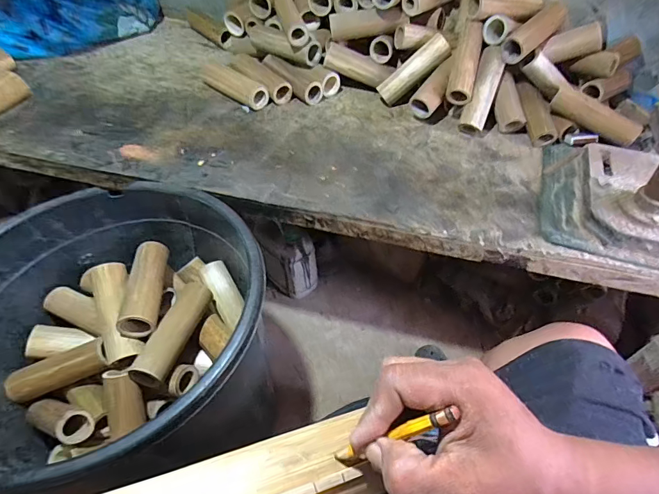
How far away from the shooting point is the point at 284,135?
2.834 feet

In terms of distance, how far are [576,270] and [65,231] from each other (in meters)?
0.902

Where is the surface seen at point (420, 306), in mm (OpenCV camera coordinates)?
(274, 177, 1182)

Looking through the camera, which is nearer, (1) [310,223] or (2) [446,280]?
(1) [310,223]

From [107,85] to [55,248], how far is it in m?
0.448

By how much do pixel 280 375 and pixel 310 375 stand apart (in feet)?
0.267

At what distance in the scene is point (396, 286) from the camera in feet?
3.966

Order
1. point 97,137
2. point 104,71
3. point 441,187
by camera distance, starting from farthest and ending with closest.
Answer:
point 104,71
point 97,137
point 441,187

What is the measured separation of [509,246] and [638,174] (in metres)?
0.298

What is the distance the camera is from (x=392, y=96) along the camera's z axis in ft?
2.982

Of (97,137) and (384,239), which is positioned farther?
(97,137)

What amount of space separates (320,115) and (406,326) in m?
0.635

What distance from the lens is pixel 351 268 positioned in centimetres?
123.7

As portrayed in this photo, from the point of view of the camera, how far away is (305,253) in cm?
107.4

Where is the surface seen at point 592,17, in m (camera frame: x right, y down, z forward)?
(0.628, -0.548, 0.912)

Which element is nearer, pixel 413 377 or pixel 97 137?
pixel 413 377

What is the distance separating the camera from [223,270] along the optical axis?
824 millimetres

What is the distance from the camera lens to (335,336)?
3.702ft

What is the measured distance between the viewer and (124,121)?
905 millimetres

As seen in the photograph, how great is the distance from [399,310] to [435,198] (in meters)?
0.539

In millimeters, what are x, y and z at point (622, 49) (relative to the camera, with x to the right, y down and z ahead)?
(728, -490, 940)

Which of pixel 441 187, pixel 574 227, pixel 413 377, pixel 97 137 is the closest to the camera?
pixel 413 377

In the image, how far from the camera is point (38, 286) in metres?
0.785
